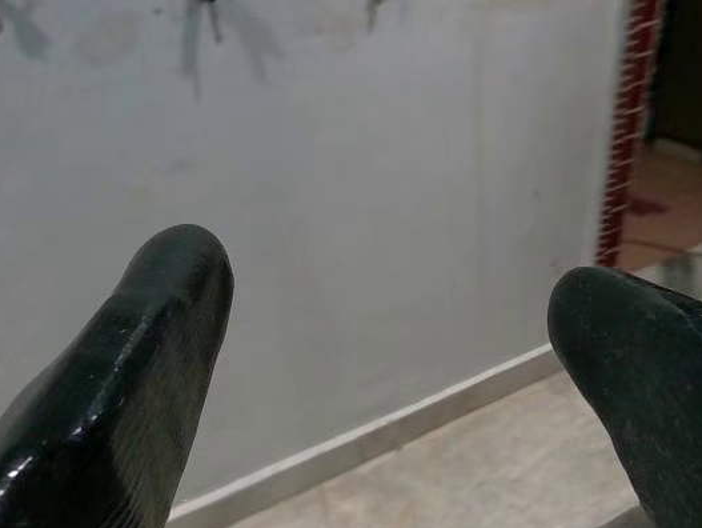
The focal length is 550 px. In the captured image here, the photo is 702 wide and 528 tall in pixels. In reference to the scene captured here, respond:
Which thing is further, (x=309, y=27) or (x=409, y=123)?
(x=409, y=123)

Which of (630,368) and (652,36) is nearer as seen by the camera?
(630,368)

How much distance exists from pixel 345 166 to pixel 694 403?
771 millimetres

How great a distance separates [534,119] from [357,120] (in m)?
0.338

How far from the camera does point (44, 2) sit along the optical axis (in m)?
0.574

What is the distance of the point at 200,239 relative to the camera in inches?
3.80

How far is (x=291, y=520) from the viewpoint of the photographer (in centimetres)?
101.5

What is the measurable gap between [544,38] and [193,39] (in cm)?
56.0

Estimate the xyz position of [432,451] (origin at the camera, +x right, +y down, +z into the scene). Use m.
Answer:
(0.164, 0.378, 1.113)

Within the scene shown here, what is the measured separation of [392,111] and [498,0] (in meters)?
0.237

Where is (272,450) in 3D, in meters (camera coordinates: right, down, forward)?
(-0.142, 0.333, 0.992)

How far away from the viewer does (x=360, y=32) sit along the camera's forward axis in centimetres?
74.1

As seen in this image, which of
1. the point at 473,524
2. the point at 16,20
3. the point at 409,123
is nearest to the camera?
the point at 16,20

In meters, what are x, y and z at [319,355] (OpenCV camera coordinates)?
(-0.056, 0.155, 0.939)

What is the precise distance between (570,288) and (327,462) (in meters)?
1.026

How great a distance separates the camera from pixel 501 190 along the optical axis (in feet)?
3.152

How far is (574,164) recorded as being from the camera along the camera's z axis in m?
1.014

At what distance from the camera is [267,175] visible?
30.44 inches

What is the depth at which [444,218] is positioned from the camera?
93.1cm

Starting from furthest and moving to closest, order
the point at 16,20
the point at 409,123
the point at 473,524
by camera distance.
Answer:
1. the point at 473,524
2. the point at 409,123
3. the point at 16,20

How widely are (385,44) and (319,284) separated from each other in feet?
1.244

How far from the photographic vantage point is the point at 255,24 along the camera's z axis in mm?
672

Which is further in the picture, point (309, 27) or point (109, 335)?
point (309, 27)
